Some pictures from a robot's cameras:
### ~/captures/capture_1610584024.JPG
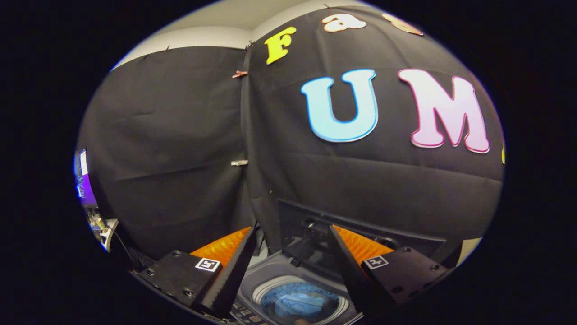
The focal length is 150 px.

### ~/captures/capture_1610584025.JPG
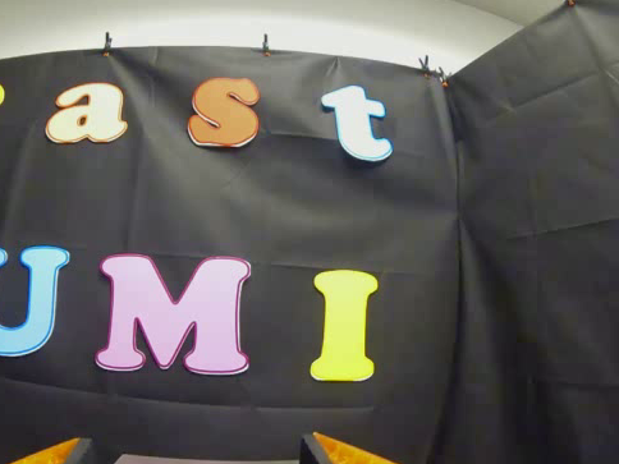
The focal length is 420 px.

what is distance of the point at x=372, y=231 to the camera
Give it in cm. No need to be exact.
106
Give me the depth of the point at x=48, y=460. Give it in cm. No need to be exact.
10
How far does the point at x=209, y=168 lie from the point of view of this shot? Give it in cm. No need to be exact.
102
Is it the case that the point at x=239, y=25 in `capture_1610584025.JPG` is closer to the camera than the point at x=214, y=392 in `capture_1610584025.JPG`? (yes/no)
no
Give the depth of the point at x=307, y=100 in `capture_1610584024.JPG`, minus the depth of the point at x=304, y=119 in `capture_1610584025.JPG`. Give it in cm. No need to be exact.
-54
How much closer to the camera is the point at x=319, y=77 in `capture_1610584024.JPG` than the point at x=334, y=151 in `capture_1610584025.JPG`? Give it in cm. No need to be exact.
60
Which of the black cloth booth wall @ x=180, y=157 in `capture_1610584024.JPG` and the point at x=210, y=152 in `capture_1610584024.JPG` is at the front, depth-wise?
black cloth booth wall @ x=180, y=157 in `capture_1610584024.JPG`
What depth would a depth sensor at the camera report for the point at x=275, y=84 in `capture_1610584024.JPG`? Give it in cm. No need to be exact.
68
